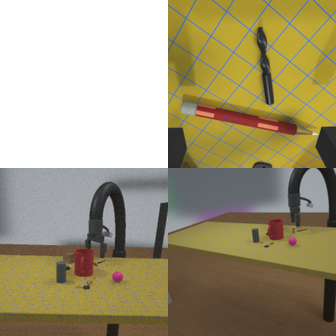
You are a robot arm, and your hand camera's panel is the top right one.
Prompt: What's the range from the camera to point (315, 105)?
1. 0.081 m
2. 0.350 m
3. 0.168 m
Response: 3. 0.168 m

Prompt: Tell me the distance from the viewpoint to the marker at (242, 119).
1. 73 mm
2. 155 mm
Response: 2. 155 mm

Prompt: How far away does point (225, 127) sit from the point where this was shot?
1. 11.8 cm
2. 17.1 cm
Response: 2. 17.1 cm

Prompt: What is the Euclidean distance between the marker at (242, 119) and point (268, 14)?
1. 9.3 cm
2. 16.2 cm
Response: 1. 9.3 cm

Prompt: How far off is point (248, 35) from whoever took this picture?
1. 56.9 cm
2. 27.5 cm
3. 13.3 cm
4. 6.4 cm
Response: 3. 13.3 cm

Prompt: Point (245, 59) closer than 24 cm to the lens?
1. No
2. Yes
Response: 2. Yes

